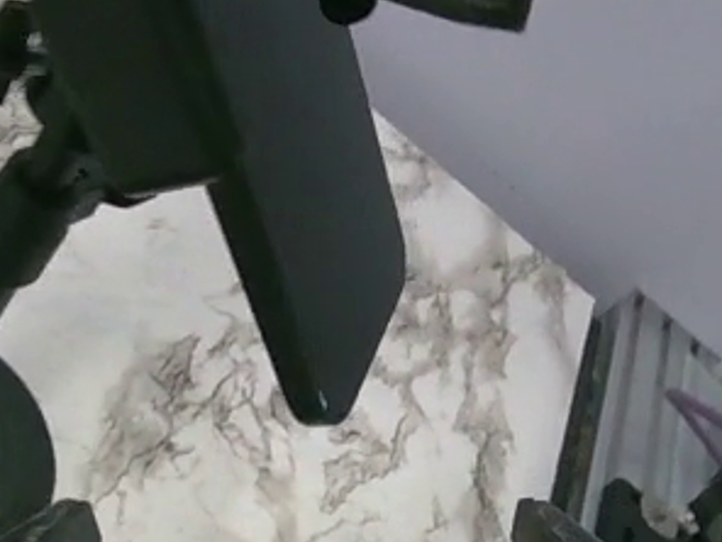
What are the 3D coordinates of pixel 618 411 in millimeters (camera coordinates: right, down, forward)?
(169, 93, 624)

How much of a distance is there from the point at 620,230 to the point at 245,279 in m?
0.580

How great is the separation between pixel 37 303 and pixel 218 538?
0.409ft

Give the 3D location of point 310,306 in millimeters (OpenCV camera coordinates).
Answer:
(-10, 7, 182)

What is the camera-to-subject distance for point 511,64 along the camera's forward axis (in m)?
0.679

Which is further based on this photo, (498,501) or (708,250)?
(708,250)

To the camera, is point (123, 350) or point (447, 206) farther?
point (447, 206)

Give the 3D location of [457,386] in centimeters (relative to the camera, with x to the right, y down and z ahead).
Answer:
(5.4, 6.6, 53.9)

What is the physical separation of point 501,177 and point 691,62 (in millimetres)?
149

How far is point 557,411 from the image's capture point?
1.915 feet

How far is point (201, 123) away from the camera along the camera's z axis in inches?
6.03

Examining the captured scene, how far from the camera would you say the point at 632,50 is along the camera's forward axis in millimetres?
650

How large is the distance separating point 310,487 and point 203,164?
0.291m

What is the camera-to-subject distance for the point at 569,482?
54.3cm

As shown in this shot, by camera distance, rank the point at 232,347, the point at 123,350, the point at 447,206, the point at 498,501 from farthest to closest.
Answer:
the point at 447,206 > the point at 498,501 > the point at 232,347 > the point at 123,350

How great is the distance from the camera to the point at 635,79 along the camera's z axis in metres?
0.659

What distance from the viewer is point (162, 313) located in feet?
1.448

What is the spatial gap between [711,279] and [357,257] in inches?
22.48

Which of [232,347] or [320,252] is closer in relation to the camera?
[320,252]

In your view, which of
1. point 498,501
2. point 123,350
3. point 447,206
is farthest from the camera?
point 447,206

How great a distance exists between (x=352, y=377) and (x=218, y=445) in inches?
8.91

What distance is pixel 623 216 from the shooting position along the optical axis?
70.8 cm

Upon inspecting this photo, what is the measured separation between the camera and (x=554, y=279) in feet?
2.263
